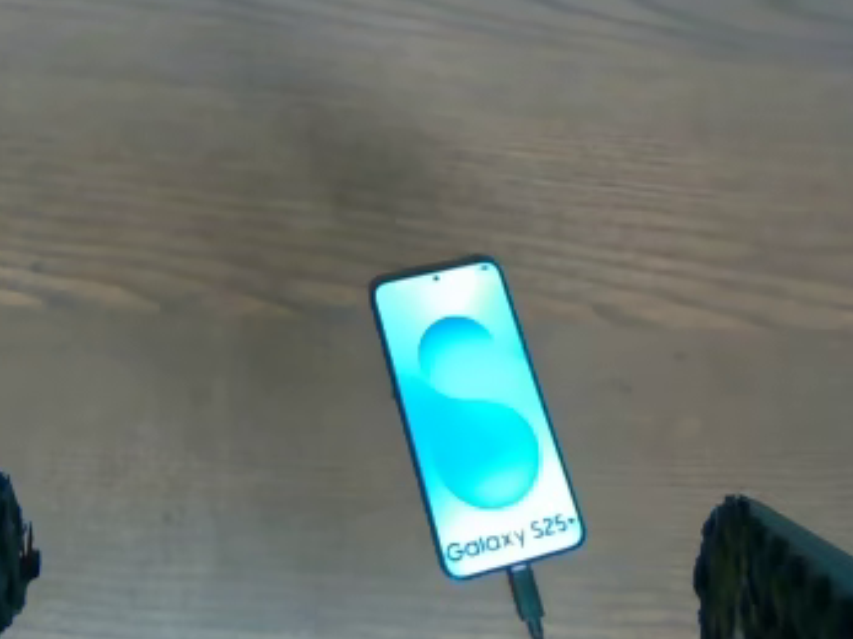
Estimate the distance from the camera to the phone. Report lengths in inches. Format: JSON
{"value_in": 16.6}

Where does the phone sit, left or right, with respect to the gripper? Format: JSON
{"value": "right"}

